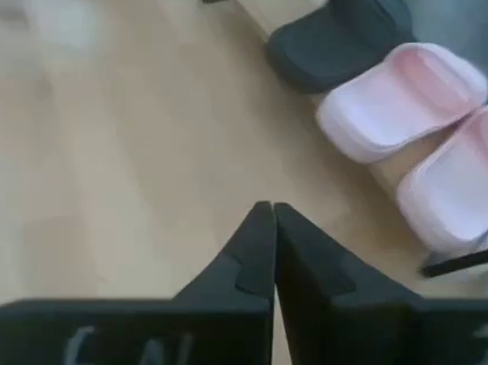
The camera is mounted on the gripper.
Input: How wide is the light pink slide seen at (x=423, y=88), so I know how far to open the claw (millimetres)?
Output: 86 millimetres
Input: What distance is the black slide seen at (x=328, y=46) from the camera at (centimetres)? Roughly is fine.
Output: 38 centimetres
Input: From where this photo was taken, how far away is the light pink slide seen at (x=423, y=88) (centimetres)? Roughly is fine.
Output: 39 centimetres
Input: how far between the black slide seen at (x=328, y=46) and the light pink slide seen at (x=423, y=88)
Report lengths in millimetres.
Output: 110 millimetres
